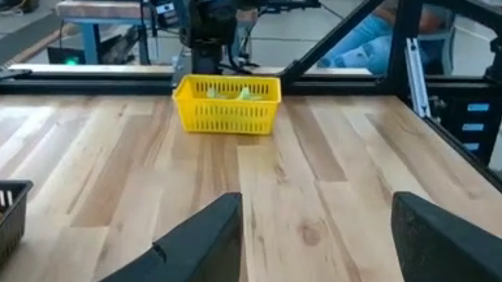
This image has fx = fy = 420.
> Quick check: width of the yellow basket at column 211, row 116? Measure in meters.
0.143m
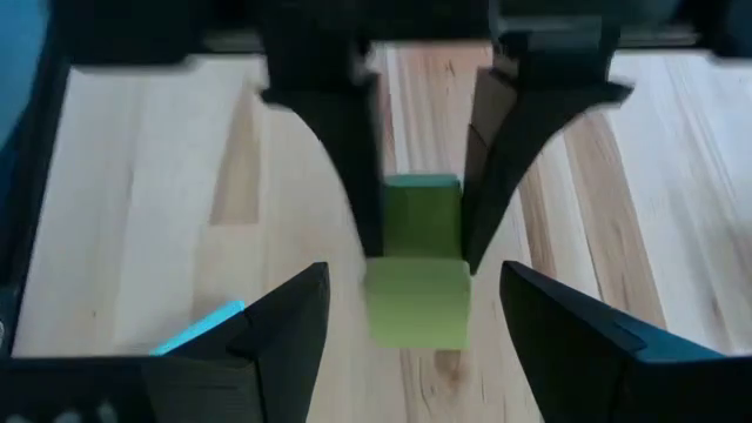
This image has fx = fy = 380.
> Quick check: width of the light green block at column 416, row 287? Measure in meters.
0.029m
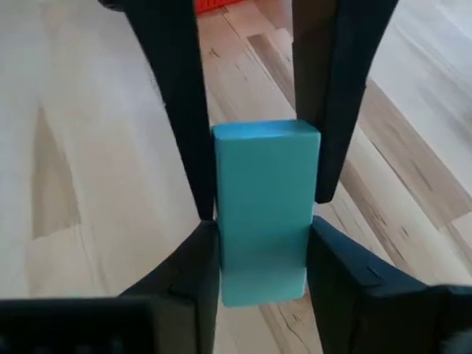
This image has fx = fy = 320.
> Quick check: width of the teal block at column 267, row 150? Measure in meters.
0.028m
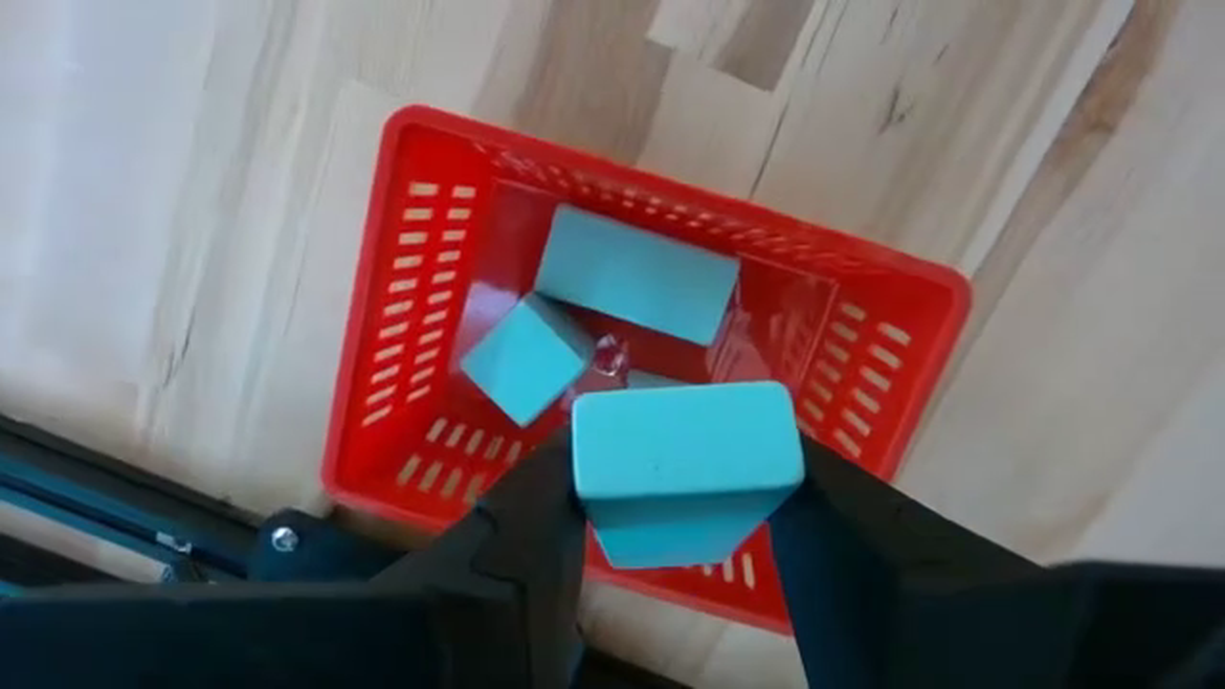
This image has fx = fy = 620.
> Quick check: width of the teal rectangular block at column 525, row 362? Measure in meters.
0.035m
